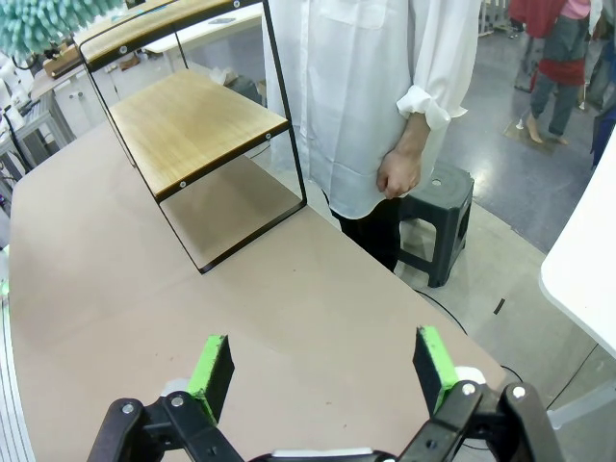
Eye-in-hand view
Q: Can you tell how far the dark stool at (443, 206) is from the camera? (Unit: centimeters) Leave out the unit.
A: 110.7
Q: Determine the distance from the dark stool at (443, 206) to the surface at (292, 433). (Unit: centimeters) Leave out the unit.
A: 95.3
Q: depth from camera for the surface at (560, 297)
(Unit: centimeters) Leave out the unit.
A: 39.4
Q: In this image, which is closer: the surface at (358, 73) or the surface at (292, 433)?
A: surface at (292, 433)
